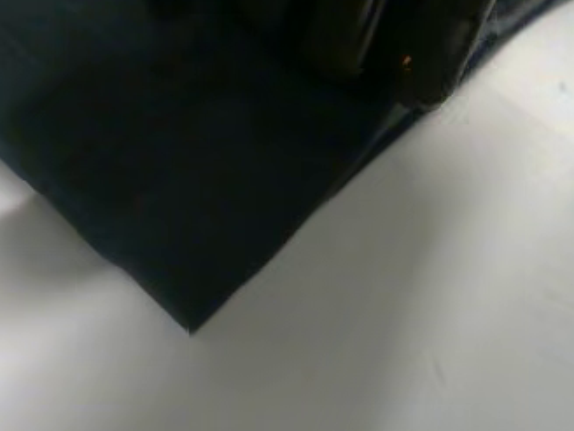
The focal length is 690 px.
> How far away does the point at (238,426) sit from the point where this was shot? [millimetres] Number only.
128
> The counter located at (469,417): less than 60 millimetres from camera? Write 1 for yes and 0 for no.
0
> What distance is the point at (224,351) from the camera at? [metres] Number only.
0.136
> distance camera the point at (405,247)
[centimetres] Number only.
16.8
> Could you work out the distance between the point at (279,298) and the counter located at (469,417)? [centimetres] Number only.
4.3
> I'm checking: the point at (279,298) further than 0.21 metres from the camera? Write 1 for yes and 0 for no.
0
